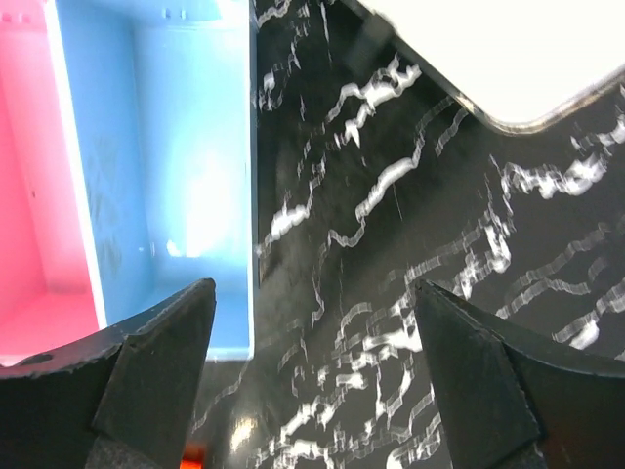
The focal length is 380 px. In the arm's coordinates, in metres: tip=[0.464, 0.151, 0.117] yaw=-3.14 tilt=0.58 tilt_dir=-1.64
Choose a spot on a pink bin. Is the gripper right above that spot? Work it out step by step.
Pink bin: pixel (46, 298)
Going straight down, the gripper lands at: (306, 222)
Offset right in the picture ≈ -0.170 m
Offset up in the picture ≈ -0.045 m
Picture right, in the arm's axes = (cos(yaw), sin(yaw)) = (cos(-3.14), sin(-3.14)) = (-1.000, -0.002)
Picture up, in the arm's axes = (-sin(yaw), cos(yaw)) = (0.002, -1.000)
Move = offset right × picture right + offset up × picture up = -0.170 × (-1.000, -0.002) + (-0.045) × (0.002, -1.000) = (0.170, 0.045) m
Goal = tip + move = (0.464, 0.151) + (0.170, 0.045) = (0.634, 0.196) m
Length of the move = √(0.170² + 0.045²) = 0.176 m
Lined up (within 0.02 m)? 0.176 ≥ 0.02, so no
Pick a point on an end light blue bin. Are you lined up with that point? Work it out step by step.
End light blue bin: pixel (159, 68)
Going straight down, the gripper lands at: (306, 222)
Offset right in the picture ≈ -0.081 m
Offset up in the picture ≈ 0.092 m
Picture right, in the arm's axes = (cos(yaw), sin(yaw)) = (cos(-3.14), sin(-3.14)) = (-1.000, -0.002)
Picture up, in the arm's axes = (-sin(yaw), cos(yaw)) = (0.002, -1.000)
Move = offset right × picture right + offset up × picture up = -0.081 × (-1.000, -0.002) + 0.092 × (0.002, -1.000) = (0.081, -0.092) m
Goal = tip + move = (0.464, 0.151) + (0.081, -0.092) = (0.545, 0.059) m
Length of the move = √(0.081² + (-0.092)²) = 0.123 m
Lined up (within 0.02 m)? 0.123 ≥ 0.02, so no
